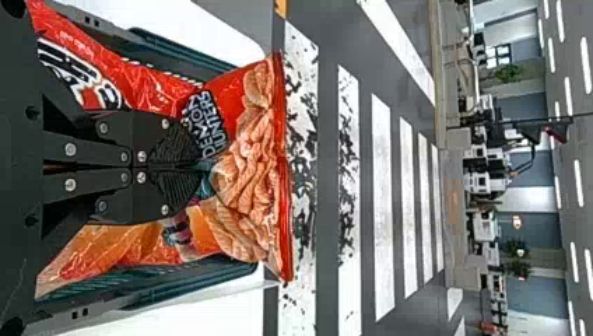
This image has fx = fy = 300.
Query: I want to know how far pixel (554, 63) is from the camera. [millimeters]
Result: Looks like 9709 mm.
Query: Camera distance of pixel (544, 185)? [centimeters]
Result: The depth is 1183.6 cm.
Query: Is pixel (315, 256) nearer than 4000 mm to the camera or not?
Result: Yes
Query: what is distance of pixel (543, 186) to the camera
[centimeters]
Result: Estimated at 1187.2 cm.
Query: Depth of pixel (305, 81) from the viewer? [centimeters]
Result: It's roughly 211.5 cm from the lens.
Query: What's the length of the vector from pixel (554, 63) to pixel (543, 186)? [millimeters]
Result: Close to 4874 mm.
